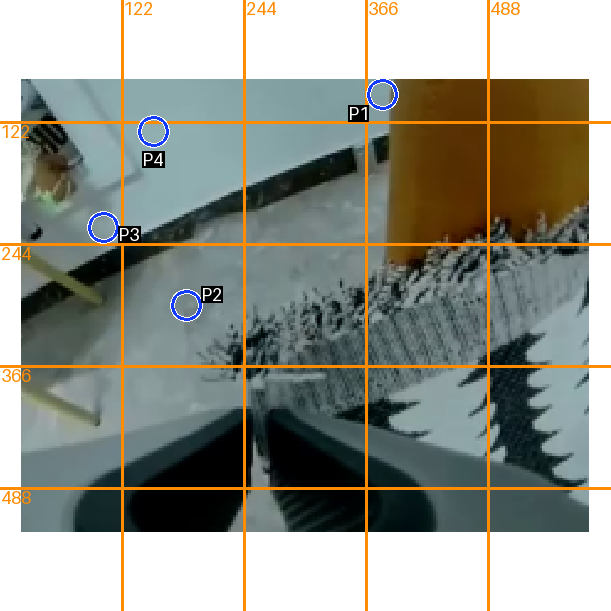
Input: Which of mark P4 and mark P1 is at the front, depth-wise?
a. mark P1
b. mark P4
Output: b
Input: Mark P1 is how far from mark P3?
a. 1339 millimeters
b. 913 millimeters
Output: b
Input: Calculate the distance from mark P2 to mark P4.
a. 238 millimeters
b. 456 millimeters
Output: b
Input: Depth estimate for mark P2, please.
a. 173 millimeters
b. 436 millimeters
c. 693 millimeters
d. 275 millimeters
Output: c
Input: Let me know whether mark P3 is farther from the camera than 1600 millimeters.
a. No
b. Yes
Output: a
